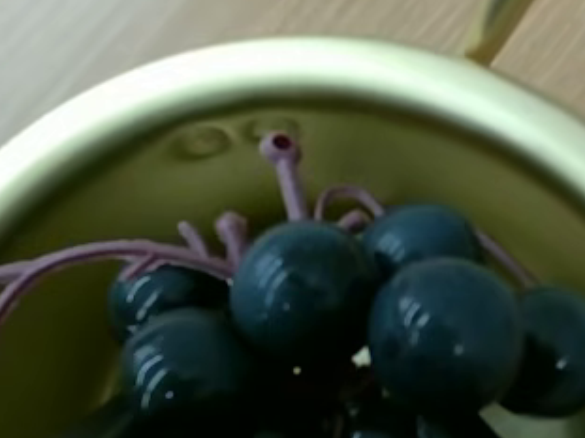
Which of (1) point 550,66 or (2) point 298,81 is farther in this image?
(1) point 550,66

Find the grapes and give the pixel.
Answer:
[377, 316]

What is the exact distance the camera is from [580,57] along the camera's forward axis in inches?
7.42

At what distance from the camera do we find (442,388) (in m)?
0.089

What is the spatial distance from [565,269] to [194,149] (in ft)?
0.229

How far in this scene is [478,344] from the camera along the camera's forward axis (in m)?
0.088

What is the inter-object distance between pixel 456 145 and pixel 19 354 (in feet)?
0.302

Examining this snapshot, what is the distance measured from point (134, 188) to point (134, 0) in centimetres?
10.9

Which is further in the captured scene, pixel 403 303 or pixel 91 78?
pixel 91 78

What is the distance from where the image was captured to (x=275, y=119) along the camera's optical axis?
5.20 inches

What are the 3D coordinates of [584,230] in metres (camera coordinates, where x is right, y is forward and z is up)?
(0.046, 0.112, -0.002)

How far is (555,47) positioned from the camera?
191 millimetres

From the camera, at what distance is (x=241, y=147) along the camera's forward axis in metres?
0.137

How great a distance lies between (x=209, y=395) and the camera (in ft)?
0.320

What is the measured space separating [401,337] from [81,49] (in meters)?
0.173

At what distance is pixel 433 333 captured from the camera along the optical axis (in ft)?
0.288

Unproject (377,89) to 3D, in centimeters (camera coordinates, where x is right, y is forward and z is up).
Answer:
(1.4, 12.2, 2.2)

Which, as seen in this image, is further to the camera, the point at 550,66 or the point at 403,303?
the point at 550,66
